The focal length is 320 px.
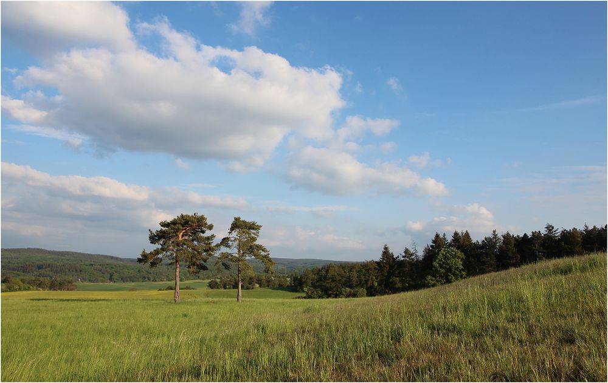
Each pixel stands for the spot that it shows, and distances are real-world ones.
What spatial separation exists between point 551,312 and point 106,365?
35.5 ft

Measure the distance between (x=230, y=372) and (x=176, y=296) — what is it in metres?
36.6

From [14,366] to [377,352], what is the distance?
9.51 m

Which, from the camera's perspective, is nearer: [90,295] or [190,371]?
[190,371]

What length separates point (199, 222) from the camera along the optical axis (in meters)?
41.6

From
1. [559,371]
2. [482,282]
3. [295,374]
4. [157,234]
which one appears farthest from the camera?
[157,234]

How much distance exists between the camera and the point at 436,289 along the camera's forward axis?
1991cm

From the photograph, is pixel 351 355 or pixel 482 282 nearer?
pixel 351 355

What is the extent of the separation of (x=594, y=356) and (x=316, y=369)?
178 inches

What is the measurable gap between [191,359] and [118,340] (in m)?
7.33

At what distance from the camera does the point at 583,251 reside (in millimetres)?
61406

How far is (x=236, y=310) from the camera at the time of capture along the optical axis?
27.8 m

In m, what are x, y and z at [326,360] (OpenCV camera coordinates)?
(0.47, 3.51, 6.57)

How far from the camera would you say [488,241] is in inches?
2968

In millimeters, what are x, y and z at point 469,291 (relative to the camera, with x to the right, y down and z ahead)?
(6205, 3760, 11914)

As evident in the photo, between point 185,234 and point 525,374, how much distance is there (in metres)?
41.2

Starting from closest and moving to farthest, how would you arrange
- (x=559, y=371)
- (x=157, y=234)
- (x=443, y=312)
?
(x=559, y=371)
(x=443, y=312)
(x=157, y=234)

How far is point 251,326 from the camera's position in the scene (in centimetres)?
1220

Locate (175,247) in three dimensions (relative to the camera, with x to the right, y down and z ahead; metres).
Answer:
(-15.90, 6.95, 39.19)

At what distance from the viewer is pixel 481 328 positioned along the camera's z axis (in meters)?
7.12

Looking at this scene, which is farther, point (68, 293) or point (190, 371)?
point (68, 293)

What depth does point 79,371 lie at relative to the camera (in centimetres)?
788

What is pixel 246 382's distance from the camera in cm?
591
